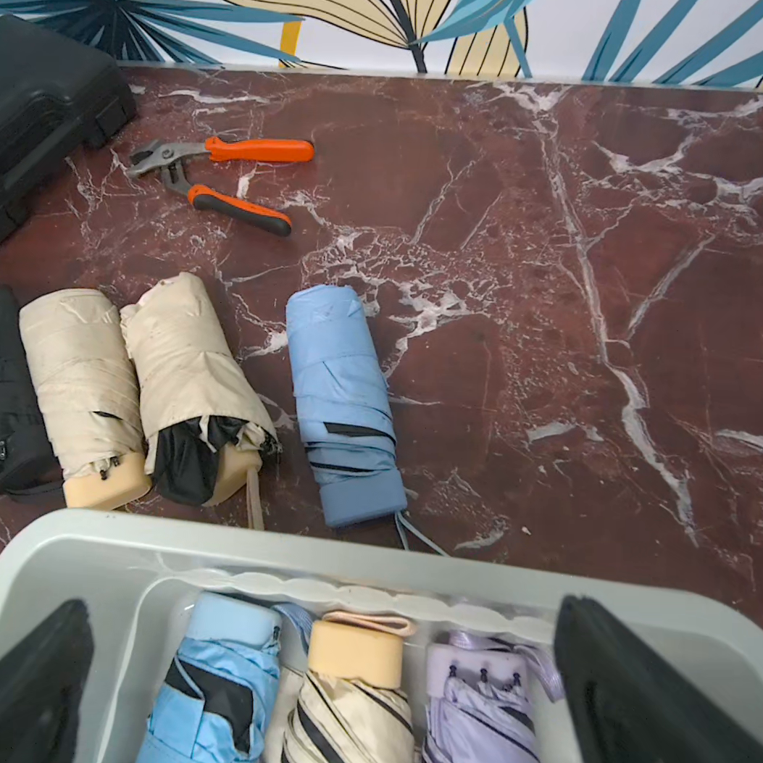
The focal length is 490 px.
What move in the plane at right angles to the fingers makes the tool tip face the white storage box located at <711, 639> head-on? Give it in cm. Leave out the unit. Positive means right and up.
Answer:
[+12.7, -6.5]
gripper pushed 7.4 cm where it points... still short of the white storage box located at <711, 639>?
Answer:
no
